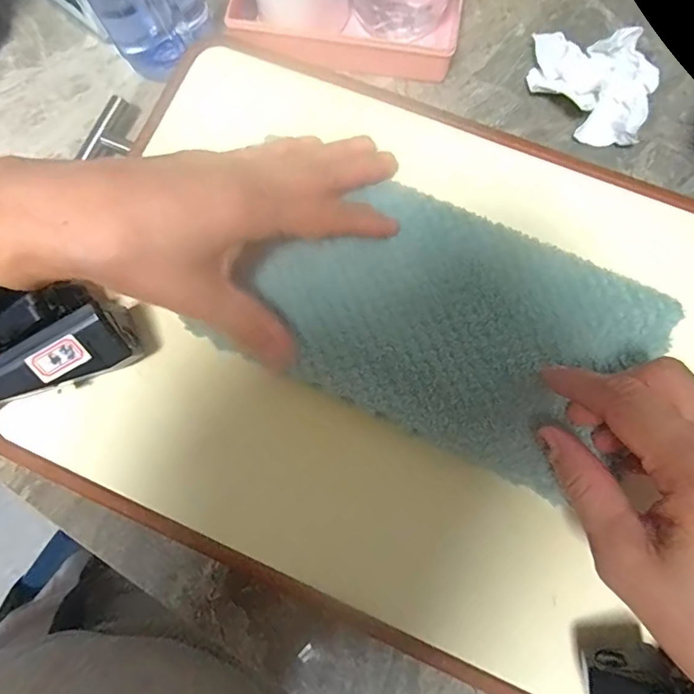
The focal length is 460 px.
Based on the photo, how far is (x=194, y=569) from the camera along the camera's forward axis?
0.765 feet

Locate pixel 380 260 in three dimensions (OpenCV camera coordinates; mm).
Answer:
(18, -45, 236)

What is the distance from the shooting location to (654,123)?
278 mm

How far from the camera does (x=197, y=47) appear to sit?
273mm

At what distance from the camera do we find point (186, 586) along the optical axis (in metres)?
0.23

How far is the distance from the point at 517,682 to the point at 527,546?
0.06 m

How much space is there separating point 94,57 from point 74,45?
16mm

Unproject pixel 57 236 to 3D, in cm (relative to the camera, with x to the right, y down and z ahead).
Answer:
(-10.9, -4.2, 17.3)

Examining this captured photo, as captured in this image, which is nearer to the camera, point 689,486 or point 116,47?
point 689,486

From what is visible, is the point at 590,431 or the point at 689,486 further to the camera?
the point at 590,431

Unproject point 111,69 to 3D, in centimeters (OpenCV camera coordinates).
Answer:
(-15.2, -17.8, 29.4)

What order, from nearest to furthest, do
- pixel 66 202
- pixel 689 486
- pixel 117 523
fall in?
1. pixel 689 486
2. pixel 66 202
3. pixel 117 523

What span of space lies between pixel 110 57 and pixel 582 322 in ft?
1.08

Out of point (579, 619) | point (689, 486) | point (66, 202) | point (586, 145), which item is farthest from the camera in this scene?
point (586, 145)

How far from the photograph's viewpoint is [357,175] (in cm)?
23.2

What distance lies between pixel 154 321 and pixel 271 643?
0.17 m

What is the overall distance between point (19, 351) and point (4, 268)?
0.145ft

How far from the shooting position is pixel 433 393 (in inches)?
8.73

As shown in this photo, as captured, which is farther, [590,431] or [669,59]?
[669,59]

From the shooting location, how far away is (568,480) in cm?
18.6

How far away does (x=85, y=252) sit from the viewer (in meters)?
0.18

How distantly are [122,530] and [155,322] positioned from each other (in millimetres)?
109

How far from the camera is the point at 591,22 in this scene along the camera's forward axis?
11.51 inches
